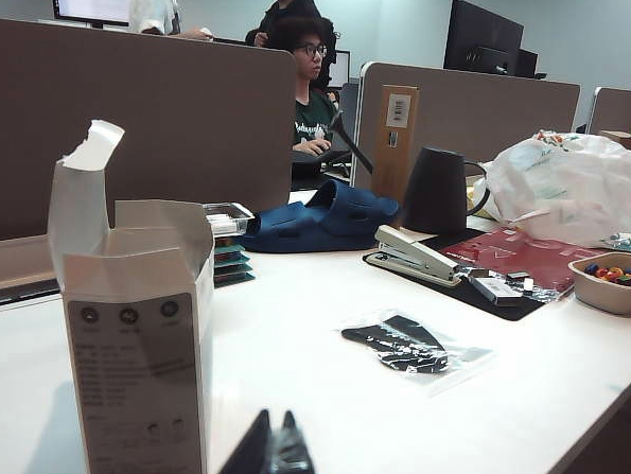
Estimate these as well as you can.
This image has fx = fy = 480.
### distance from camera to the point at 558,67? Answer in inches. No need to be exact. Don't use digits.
one hundred sixty-two inches

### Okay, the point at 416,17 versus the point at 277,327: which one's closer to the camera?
the point at 277,327

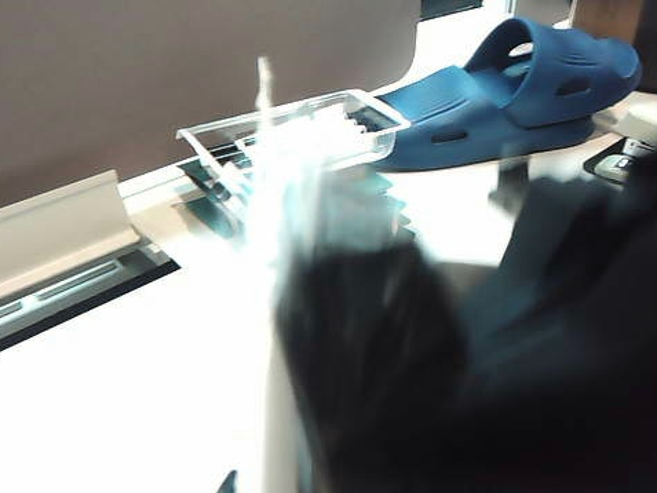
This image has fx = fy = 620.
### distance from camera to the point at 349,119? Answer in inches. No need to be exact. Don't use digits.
twenty-two inches

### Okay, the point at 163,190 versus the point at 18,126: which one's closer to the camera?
the point at 18,126

